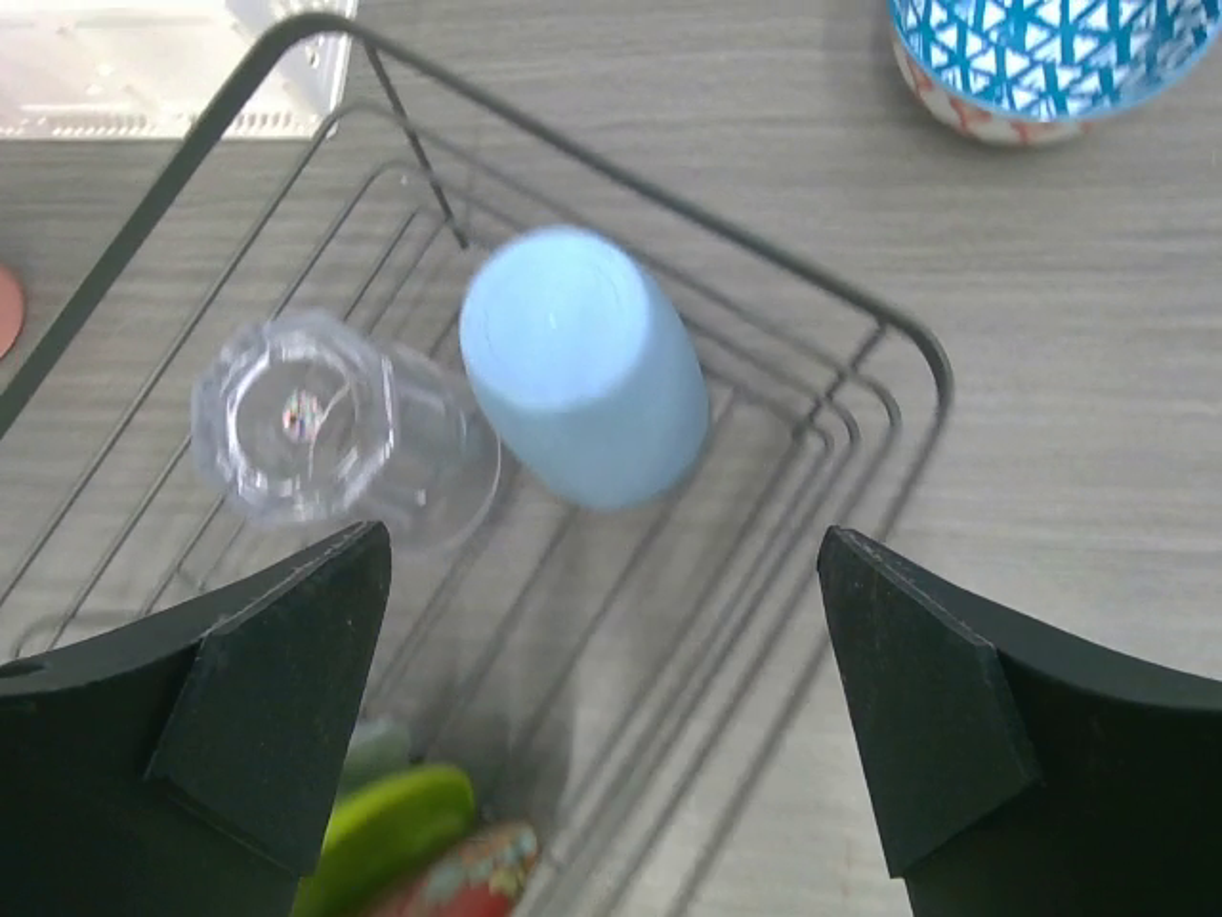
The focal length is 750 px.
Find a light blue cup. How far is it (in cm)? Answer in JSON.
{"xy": [579, 354], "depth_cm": 19.4}
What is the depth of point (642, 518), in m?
0.313
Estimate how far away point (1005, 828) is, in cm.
8.0
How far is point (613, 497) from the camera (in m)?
0.270
